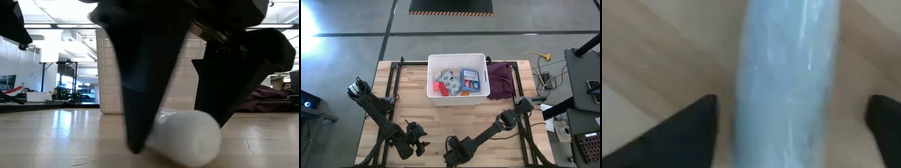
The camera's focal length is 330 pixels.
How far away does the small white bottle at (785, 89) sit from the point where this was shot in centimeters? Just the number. 8.8
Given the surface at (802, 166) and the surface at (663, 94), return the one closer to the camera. surface at (802, 166)
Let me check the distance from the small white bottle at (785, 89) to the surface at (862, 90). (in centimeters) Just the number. 3.3
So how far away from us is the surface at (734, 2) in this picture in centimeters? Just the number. 10.6
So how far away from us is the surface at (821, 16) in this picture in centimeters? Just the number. 8.2
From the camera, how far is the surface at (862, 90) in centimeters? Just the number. 10.6
